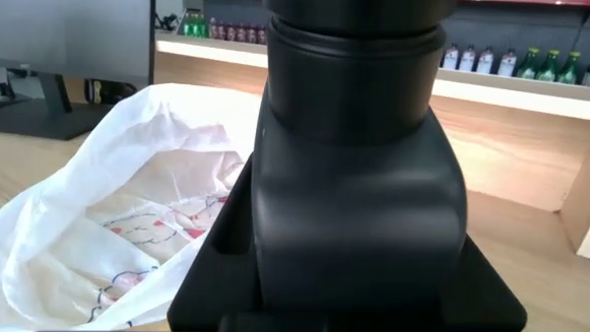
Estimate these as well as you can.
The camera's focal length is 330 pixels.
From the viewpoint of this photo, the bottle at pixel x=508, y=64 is one hundred sixty-seven centimetres away.
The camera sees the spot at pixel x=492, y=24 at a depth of one hundred seventy-one centimetres.
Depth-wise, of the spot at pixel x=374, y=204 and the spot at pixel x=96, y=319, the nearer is the spot at pixel x=374, y=204.
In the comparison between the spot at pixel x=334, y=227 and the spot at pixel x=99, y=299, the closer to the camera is the spot at pixel x=334, y=227.
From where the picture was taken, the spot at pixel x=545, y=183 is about forty-six centimetres away.
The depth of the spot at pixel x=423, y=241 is six centimetres.
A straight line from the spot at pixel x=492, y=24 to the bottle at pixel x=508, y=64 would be twenty-three centimetres long.
